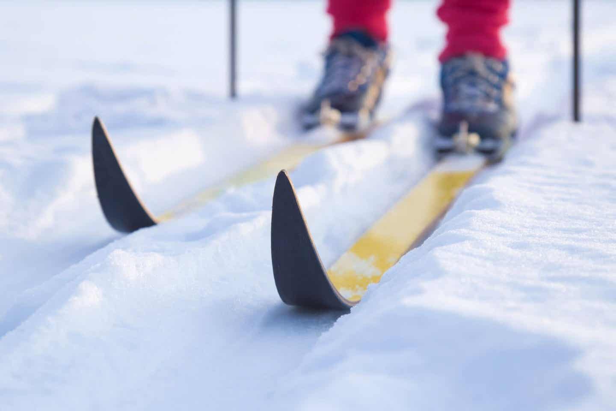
So how far is the ski boot at pixel (477, 106) from the black ski tip at pixel (299, 255)? Answer: 642mm
How far is the ski boot at pixel (477, 106) from where the picture was taken? Answer: 1384mm
The point at (255, 117) farther than the point at (42, 225) by? Answer: 449mm
From the point at (255, 117), how far is the point at (42, 225)? Answer: 524mm
Please give distance of the point at (608, 293) from the point at (130, 324). Answer: 407mm
If I'm looking through this camera, how far away is the black ski tip at pixel (299, 255)? Answer: 828mm
